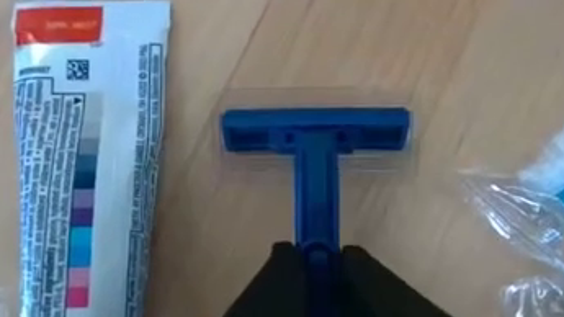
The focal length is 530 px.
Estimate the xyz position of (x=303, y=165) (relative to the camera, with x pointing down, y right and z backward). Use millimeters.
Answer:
(2, 5, -115)

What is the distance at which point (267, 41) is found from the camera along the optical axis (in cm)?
12.7

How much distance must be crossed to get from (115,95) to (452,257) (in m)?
0.08

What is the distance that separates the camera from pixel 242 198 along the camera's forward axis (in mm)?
122

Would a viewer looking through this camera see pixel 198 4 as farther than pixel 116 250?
Yes

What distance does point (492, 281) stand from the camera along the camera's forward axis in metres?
0.12

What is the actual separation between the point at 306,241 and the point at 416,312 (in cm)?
3.8

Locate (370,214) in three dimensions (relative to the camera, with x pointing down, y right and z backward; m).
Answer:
(0.013, 0.020, -0.121)

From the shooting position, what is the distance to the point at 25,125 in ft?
0.38

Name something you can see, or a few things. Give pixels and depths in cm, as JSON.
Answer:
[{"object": "toothpaste tube", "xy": [71, 183], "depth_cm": 11.0}, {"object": "blue razor", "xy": [314, 149], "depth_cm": 11.5}]

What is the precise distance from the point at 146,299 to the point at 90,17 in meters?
0.07

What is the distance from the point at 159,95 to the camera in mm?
119

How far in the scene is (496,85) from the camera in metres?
0.12

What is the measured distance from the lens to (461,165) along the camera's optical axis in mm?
122

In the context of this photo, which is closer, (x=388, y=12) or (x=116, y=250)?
(x=116, y=250)

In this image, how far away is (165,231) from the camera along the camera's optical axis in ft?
0.40

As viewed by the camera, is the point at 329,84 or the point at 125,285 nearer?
the point at 125,285
